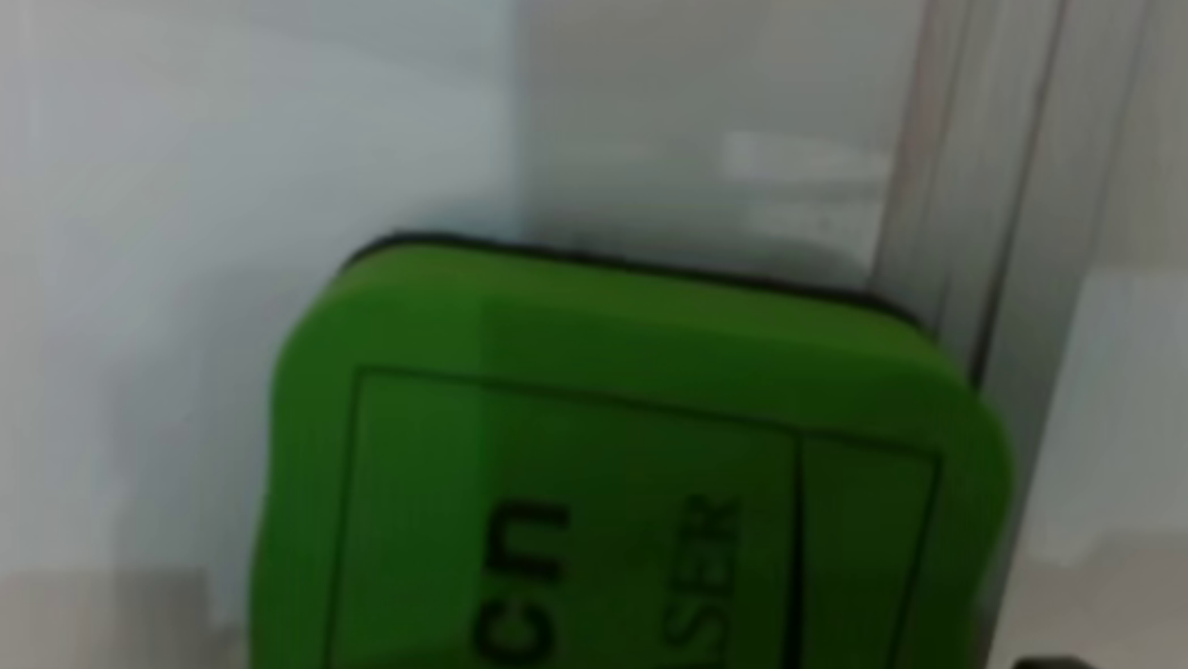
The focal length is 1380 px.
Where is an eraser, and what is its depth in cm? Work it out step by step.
Location: (617, 613)
Edges: (250, 577), (972, 620)
Size in pixels = sqrt((972 - 250)**2 + (620 - 577)**2) = 723 px
Real size ~ 6.1 cm
Distance from the camera = focal length * real size / size in pixels = 1380 * 6.1 / 723 = 11.6 cm
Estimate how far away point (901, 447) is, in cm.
11.3
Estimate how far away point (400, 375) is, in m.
0.114
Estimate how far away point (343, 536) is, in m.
0.118
